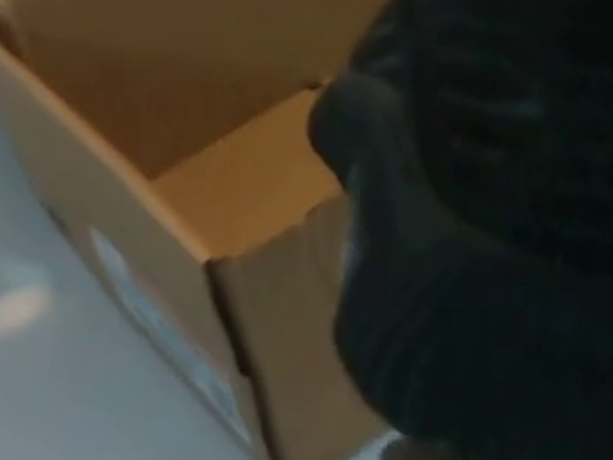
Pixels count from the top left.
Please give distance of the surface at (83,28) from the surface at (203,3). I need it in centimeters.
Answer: Around 6 centimeters
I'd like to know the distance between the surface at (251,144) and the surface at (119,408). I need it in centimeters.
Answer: Around 16 centimeters
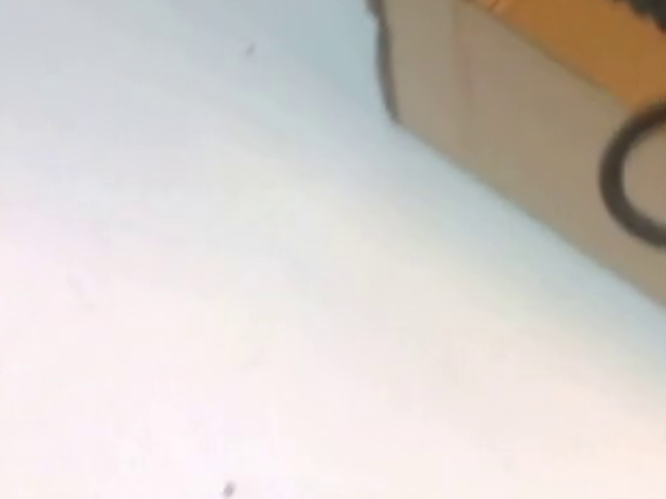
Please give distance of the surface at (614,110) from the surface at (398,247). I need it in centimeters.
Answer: Around 13 centimeters
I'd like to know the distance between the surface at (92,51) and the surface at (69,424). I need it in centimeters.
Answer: Around 14 centimeters
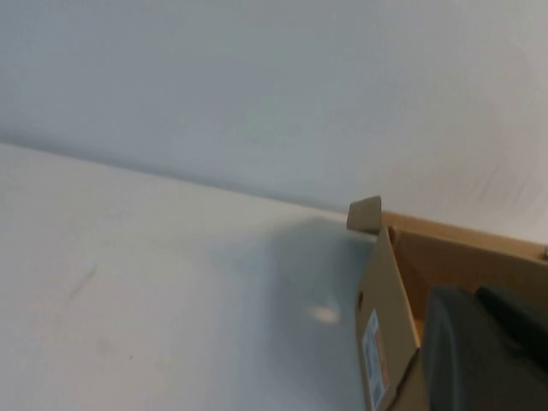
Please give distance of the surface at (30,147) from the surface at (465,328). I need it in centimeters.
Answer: Around 88 centimeters
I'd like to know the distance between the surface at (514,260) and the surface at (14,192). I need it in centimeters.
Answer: Around 66 centimeters
